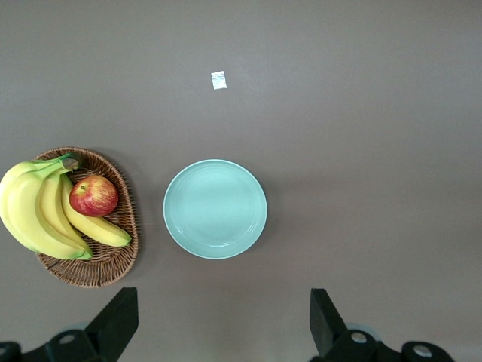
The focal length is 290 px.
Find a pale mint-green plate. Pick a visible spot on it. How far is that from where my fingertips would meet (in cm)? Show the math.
Where the fingertips would meet: pixel (225, 294), depth ~ 16.4 cm
Pale mint-green plate: pixel (215, 200), depth ~ 57.5 cm
Ahead = object depth - fingertip depth = 57.5 - 16.4 = 41.1 cm
Right of the fingertips ~ -4.5 cm
Down from the fingertips ~ -3.1 cm
Total distance = sqrt(ahead**2 + right**2 + down**2) = sqrt(41.1**2 + (-4.5)**2 + (-3.1)**2) = 41.5 cm
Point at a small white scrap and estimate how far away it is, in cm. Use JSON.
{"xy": [218, 77], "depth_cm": 53.0}
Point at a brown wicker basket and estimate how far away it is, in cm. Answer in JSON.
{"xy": [111, 262], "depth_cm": 59.1}
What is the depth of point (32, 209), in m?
0.468
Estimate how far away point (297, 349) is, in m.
0.649
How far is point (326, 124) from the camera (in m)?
0.549
